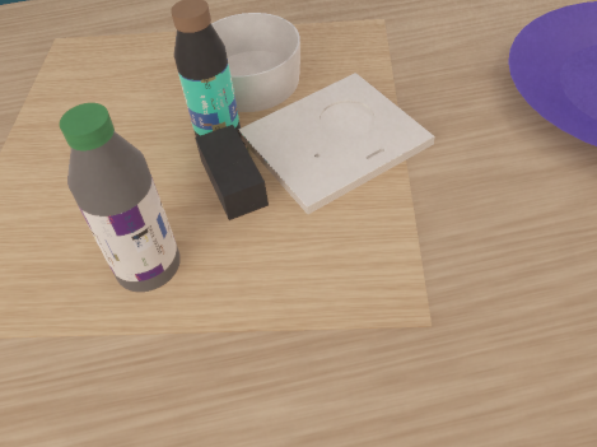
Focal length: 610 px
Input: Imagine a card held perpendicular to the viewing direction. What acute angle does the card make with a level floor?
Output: 38°.
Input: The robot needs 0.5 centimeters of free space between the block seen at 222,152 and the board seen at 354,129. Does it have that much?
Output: Yes.
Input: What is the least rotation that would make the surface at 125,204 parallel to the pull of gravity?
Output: 0°.
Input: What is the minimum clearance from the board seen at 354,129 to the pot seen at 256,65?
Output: 1.6 centimeters.
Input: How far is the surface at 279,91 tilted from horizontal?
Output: 83°.
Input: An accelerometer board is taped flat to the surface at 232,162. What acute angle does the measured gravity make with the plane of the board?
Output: 90°.
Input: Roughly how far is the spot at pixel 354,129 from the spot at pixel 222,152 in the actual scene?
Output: 12.6 centimeters.
